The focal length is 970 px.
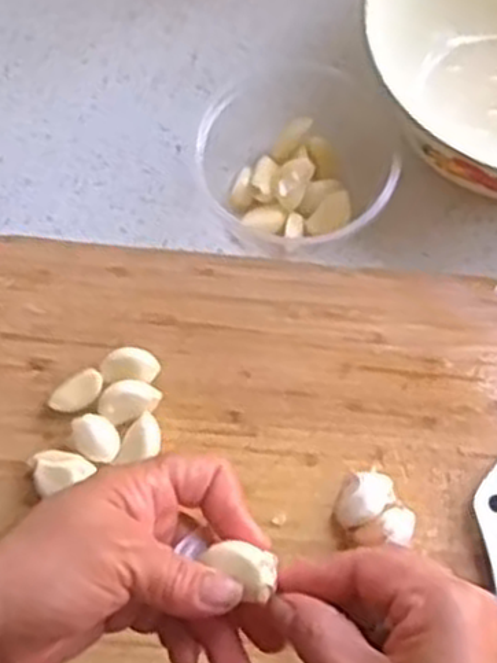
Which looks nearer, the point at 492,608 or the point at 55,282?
the point at 492,608

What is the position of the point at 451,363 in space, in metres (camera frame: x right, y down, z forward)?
(0.116, 0.018, 0.550)

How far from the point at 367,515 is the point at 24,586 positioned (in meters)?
0.221

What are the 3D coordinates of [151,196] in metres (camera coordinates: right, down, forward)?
(-0.060, -0.083, 0.611)

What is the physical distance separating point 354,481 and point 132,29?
340mm

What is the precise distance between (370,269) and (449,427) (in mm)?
109

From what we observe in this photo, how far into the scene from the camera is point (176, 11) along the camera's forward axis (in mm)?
660

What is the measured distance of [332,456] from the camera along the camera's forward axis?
533mm

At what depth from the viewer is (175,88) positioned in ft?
2.086

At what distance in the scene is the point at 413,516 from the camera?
1.668 feet

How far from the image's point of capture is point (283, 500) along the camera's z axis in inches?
20.68

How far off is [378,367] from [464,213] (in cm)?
12.8

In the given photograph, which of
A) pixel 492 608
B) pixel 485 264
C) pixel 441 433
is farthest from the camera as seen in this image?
pixel 485 264

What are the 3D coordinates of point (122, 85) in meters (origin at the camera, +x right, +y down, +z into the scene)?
(-0.081, -0.159, 0.640)

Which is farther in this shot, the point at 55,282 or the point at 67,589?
the point at 55,282

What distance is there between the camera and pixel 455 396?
543 millimetres

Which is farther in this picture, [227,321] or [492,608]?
[227,321]

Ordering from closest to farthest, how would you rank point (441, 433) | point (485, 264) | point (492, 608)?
point (492, 608)
point (441, 433)
point (485, 264)

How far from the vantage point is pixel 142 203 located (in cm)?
61.0

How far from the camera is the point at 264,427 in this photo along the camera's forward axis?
538 millimetres

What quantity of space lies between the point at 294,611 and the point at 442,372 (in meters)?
0.229

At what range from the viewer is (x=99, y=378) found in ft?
1.754
